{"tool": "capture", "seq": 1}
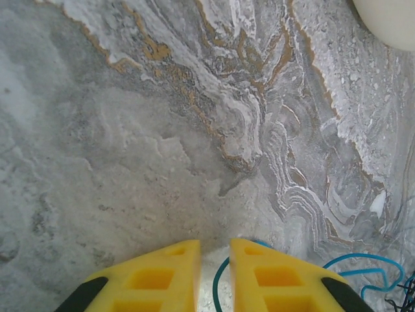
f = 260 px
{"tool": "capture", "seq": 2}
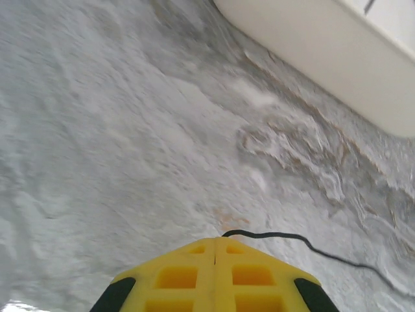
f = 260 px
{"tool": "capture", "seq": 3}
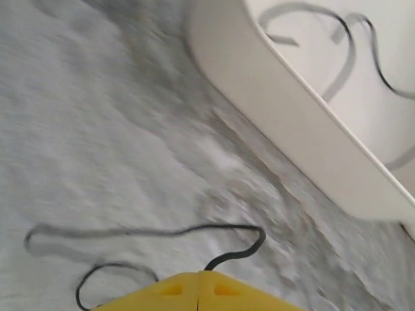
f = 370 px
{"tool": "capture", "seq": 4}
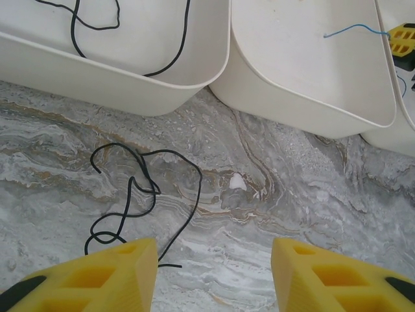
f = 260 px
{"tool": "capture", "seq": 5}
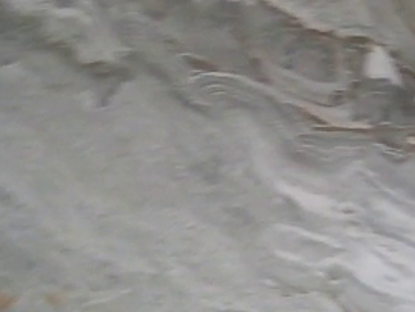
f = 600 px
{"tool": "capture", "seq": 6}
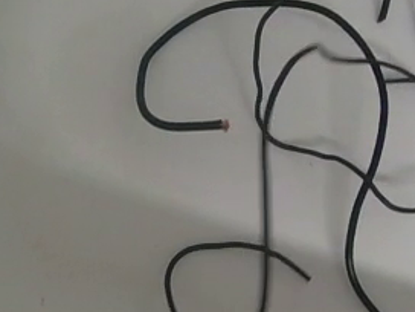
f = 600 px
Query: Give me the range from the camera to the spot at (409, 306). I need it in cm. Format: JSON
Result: {"result_cm": 20.1}
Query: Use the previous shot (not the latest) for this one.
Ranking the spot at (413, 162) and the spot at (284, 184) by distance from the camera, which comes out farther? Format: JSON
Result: {"result": "spot at (413, 162)"}
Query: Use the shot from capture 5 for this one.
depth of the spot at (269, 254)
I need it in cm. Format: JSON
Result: {"result_cm": 21.5}
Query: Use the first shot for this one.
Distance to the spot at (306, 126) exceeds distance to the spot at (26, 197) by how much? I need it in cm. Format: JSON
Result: {"result_cm": 4.9}
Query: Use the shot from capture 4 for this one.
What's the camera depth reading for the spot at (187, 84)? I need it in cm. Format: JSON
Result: {"result_cm": 24.7}
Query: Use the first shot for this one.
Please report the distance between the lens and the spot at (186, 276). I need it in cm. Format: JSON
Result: {"result_cm": 6.5}
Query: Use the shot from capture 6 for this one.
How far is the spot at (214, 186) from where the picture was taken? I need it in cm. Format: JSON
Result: {"result_cm": 20.0}
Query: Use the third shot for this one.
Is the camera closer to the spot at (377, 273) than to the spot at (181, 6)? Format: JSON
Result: {"result": false}
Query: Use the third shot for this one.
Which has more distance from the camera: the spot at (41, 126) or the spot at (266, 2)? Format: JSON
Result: {"result": "spot at (266, 2)"}
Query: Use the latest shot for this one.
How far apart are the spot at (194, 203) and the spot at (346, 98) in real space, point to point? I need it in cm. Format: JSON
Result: {"result_cm": 6.8}
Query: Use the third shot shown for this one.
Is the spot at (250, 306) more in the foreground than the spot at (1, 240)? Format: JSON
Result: {"result": true}
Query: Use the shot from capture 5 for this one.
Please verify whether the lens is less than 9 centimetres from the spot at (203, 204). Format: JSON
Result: {"result": false}
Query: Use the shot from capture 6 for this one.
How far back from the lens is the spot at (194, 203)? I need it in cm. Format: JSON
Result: {"result_cm": 19.7}
